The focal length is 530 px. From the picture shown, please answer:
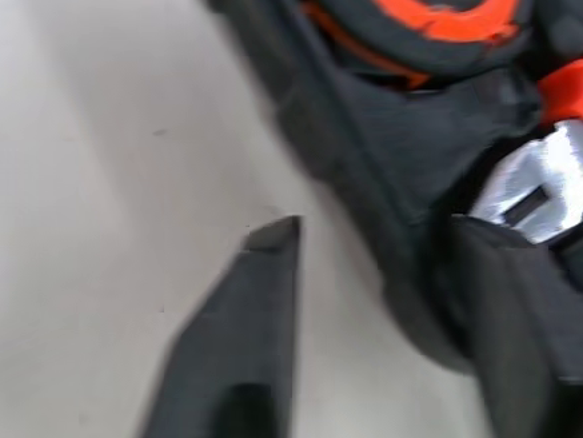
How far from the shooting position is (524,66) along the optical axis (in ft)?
0.42

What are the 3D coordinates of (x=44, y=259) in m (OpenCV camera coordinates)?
(-0.049, 0.008, 0.108)

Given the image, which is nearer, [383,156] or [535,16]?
[383,156]

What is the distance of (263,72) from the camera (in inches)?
4.47

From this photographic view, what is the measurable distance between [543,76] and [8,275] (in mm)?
131

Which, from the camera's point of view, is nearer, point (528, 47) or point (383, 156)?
point (383, 156)

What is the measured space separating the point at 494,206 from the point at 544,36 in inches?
1.99

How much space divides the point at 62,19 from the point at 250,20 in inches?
1.67

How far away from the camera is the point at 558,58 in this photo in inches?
4.99

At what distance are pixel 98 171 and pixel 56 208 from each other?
0.036ft

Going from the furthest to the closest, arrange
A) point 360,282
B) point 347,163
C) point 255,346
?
point 360,282
point 347,163
point 255,346

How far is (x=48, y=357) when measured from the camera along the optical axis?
0.11m

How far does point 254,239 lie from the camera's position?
0.11m

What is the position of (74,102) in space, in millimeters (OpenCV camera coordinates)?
(-46, -25, 114)

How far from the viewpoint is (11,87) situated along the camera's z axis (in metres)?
0.11

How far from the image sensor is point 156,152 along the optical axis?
117 millimetres

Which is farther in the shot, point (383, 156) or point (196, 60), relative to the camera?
point (196, 60)

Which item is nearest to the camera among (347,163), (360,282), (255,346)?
(255,346)

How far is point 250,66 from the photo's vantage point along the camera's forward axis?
12.7 cm

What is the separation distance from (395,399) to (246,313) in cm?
5.4

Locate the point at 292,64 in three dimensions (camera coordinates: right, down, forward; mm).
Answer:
(0, -30, 102)

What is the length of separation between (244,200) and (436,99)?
4.8 centimetres

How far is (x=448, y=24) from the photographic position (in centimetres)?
11.1
